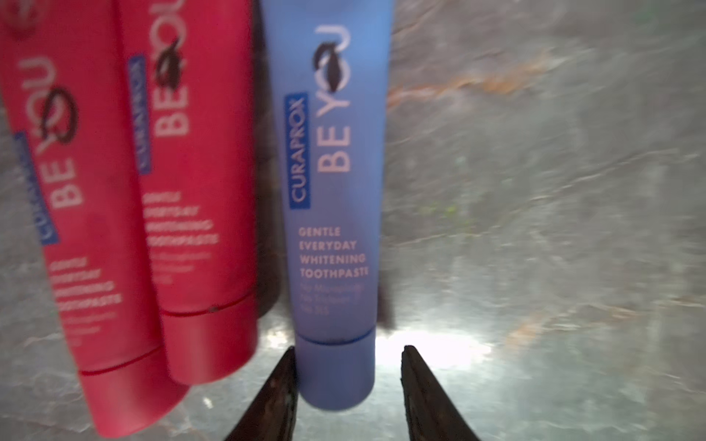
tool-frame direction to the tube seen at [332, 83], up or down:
up
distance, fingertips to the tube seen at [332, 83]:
8.9 centimeters
